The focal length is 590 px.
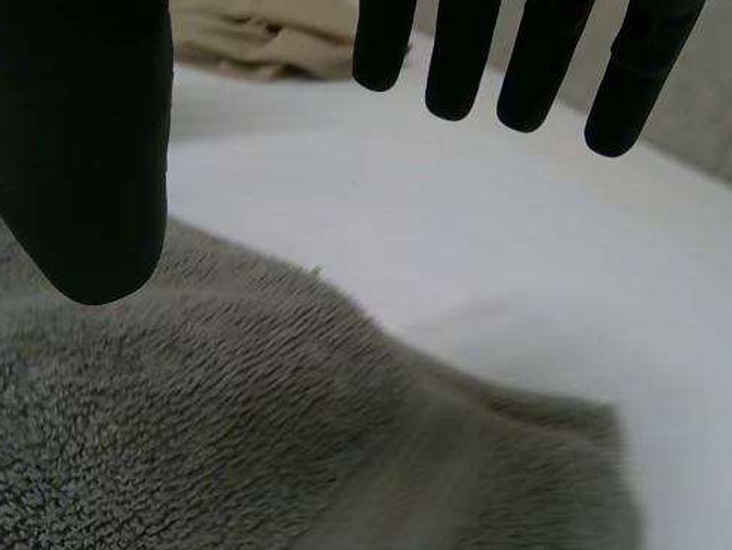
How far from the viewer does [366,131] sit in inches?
17.69

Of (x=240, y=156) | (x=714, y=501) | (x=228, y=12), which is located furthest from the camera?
(x=228, y=12)

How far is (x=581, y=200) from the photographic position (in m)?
0.427

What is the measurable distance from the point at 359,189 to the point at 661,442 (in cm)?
22.5

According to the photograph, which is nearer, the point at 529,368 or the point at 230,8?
the point at 529,368

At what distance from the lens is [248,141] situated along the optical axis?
40.9 cm

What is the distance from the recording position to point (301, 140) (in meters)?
0.424

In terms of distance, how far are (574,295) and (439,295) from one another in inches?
3.17

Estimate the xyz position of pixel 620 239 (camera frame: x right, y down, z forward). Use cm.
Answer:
(17.2, -2.4, 38.9)

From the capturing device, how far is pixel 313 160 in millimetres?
401

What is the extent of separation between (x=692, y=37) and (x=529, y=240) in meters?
0.332

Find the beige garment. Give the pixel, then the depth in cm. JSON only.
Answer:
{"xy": [267, 8], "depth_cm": 52.1}

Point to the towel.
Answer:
[208,460]

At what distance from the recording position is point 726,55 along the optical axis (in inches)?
20.12

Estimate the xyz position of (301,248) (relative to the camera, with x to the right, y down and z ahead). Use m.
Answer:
(-0.035, -0.015, 0.319)

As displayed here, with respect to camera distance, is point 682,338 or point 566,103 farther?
point 566,103

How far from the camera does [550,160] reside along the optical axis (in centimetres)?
48.0

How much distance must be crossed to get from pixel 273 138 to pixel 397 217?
121 mm

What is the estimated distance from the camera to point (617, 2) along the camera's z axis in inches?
22.78
